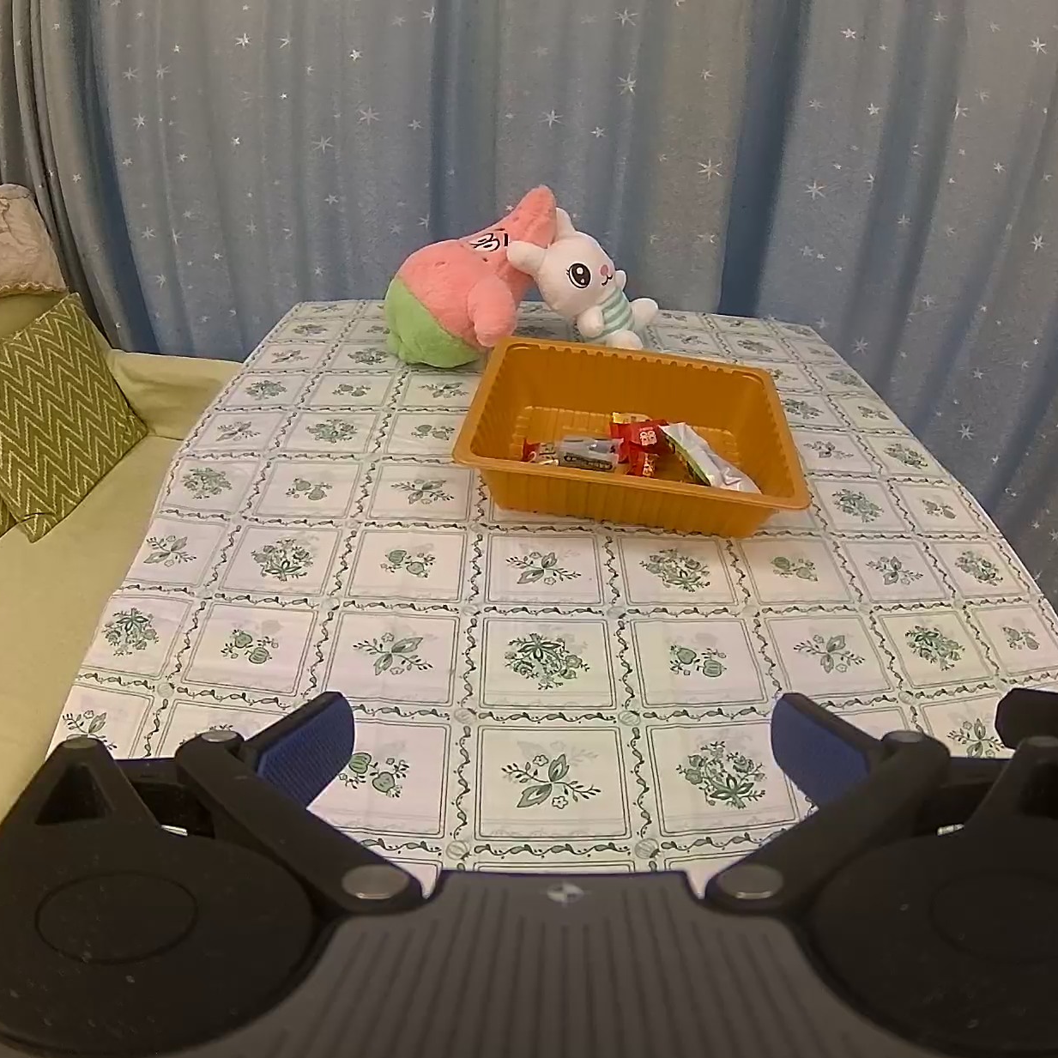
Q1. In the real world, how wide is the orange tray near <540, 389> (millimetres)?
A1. 270

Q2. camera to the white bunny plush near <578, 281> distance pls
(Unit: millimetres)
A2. 663

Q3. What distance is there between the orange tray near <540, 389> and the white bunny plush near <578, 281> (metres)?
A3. 0.147

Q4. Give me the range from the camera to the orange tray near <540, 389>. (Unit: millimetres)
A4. 621

